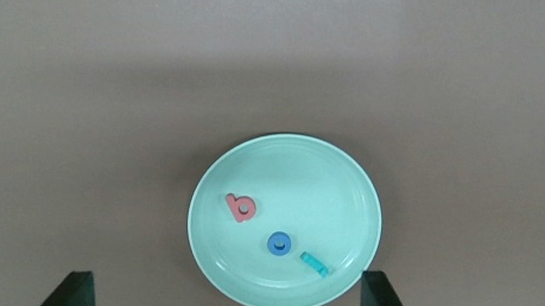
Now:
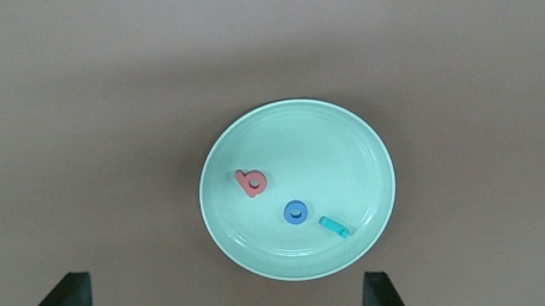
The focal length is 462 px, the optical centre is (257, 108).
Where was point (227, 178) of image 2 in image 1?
[218, 200]
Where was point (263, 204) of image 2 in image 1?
[248, 231]
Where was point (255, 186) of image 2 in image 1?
[244, 212]
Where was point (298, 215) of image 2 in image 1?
[281, 247]
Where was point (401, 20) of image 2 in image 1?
[411, 75]
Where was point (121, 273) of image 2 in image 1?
[98, 276]
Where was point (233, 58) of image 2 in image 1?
[243, 85]
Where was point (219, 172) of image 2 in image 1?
[210, 193]
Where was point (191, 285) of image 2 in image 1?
[165, 299]
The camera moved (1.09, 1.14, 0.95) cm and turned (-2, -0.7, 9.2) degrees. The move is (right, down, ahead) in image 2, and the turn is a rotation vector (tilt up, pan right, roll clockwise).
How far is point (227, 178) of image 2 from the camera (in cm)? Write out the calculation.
Match in image 1: (218, 200)
Lens distortion: small
Corrected for the turn = (218, 200) rotated by (2, 0.7, -9.2) degrees = (238, 188)
Disparity in x = 238 - 227 = 11 px
Pixels from centre = 238 - 257 = -19 px
Depth = (focal length * move right - pixels from centre * move ahead) / disparity = (462 * 1.09 - (-19) * 0.95) / 11 = (503.58 - (-18.05)) / 11 = 521.63 / 11 = 47.4 cm
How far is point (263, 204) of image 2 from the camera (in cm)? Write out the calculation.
Match in image 1: (248, 231)
Lens distortion: small
Corrected for the turn = (248, 231) rotated by (2, 0.7, -9.2) degrees = (272, 213)
Disparity in x = 272 - 263 = 9 px, too small to triangulate
Estimated depth ~ 48.6 cm
